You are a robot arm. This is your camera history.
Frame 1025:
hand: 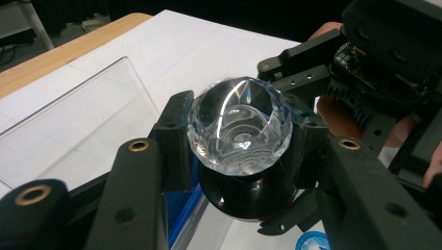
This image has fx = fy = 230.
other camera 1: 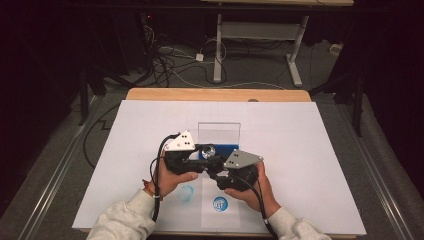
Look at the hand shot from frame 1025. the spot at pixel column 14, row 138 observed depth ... 15.3cm
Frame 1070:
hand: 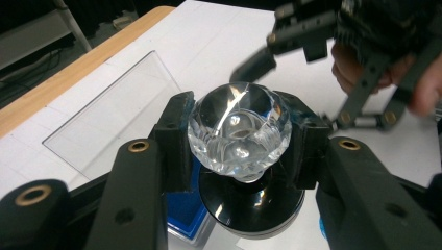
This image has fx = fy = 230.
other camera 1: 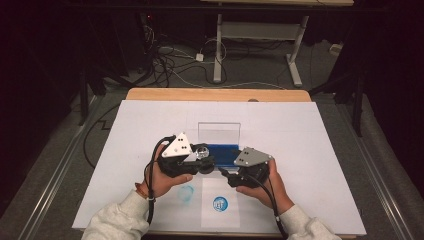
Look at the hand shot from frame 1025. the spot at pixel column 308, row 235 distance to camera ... 20.2cm
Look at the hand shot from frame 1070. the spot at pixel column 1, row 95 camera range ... 143.4cm
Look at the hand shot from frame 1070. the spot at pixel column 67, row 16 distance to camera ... 143.5cm
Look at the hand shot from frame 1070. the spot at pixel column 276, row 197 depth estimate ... 9.7cm
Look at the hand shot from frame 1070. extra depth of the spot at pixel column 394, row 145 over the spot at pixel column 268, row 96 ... 15.4cm
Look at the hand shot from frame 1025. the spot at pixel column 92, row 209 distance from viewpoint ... 6.7cm
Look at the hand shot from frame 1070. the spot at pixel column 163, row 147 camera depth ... 8.2cm
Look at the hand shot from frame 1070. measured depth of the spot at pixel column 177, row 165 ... 8.5cm
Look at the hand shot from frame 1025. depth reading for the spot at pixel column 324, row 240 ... 19.8cm
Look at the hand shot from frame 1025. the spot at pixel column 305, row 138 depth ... 8.0cm
